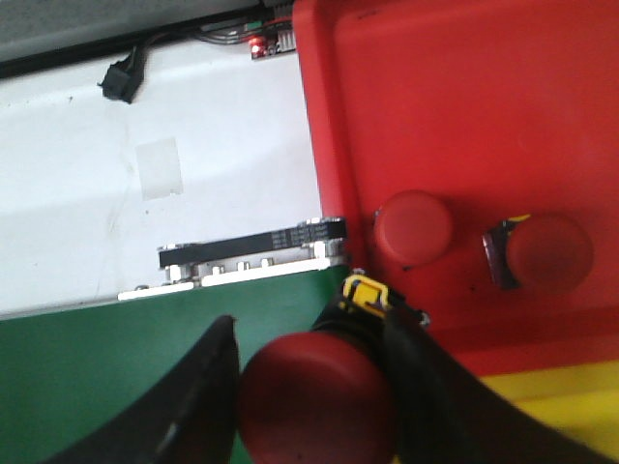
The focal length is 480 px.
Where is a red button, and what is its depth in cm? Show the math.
Pixel: (548, 246)
Edges: (550, 215), (550, 291)
Span in the image = 291 - 215 = 76 px
Actual span ≈ 3.6 cm
Depth = focal length * actual span / span in the image = 480 * 3.6 / 76 = 22.7 cm
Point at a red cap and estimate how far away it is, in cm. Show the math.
Pixel: (316, 401)
Edges: (239, 398), (392, 398)
Span in the image = 392 - 239 = 153 px
Actual span ≈ 3.1 cm
Depth = focal length * actual span / span in the image = 480 * 3.1 / 153 = 9.7 cm
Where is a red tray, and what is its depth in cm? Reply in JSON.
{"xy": [480, 103], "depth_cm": 31.1}
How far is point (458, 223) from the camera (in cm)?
30.4
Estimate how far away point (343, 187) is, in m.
0.294
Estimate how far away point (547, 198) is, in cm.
29.8
